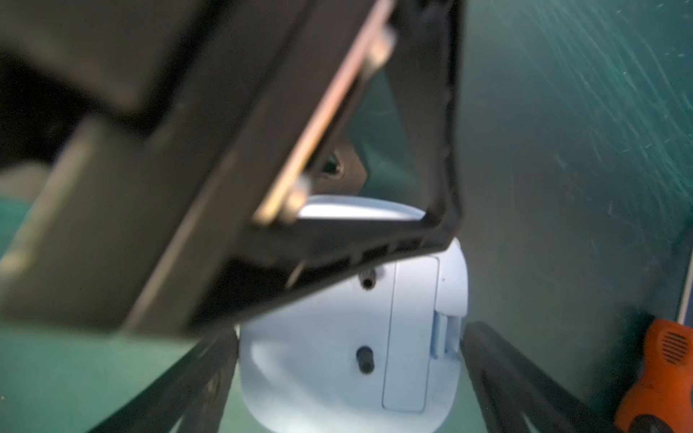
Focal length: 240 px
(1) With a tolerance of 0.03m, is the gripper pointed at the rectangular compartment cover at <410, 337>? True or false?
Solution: True.
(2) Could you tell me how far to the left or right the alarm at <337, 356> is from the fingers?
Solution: Maybe 0.009m to the left.
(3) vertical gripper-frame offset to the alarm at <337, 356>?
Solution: That's 0.004m down, gripper frame.
